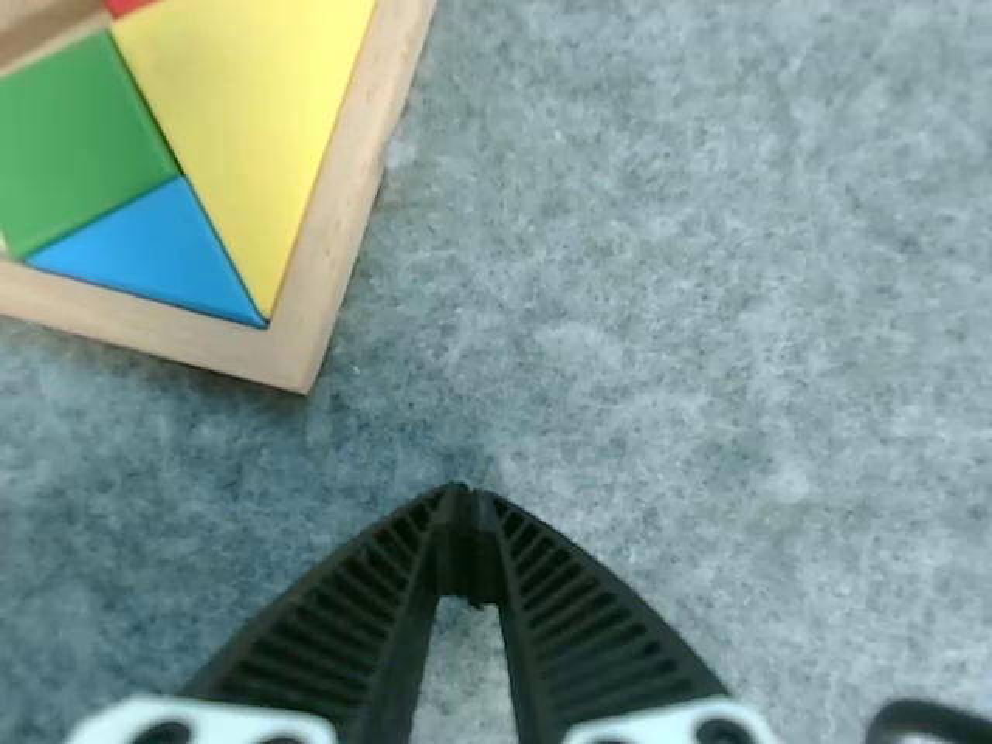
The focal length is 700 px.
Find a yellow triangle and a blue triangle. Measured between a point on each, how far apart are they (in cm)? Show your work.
Yellow triangle: pixel (242, 78), depth ≈ 13.3 cm
Blue triangle: pixel (157, 248), depth ≈ 12.8 cm
Offset in the image plane ≈ 3.6 cm
Depth offset = 13.3 - 12.8 = 0.5 cm
Straight-line distance = sqrt(offset in the image plane^2 + depth offset^2) = sqrt(3.6^2 + 0.5^2) = 3.6 cm
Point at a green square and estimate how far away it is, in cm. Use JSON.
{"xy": [84, 148], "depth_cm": 13.0}
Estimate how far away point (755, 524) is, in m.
0.131
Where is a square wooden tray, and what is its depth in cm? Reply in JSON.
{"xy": [284, 355], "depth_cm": 12.7}
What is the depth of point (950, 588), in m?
0.129
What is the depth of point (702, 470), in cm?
13.2
